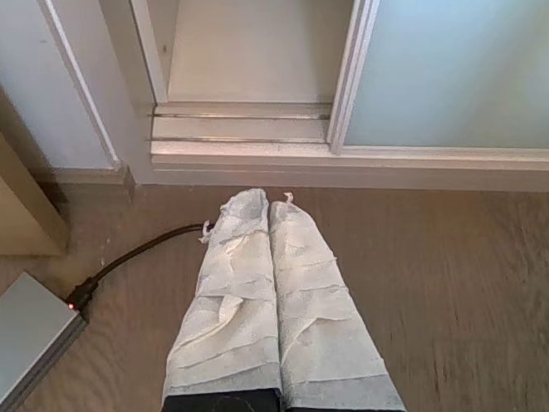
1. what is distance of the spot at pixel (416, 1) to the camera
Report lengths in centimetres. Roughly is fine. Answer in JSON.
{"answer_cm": 55}
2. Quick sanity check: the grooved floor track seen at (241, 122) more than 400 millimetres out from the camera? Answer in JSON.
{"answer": true}
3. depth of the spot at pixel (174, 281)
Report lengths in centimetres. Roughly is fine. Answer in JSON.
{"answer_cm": 74}
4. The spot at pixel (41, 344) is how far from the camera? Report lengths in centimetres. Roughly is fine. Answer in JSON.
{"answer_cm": 64}
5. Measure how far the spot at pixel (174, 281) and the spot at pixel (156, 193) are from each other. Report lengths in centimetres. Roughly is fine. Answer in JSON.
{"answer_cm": 14}
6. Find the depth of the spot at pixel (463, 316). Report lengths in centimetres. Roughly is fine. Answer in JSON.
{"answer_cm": 75}
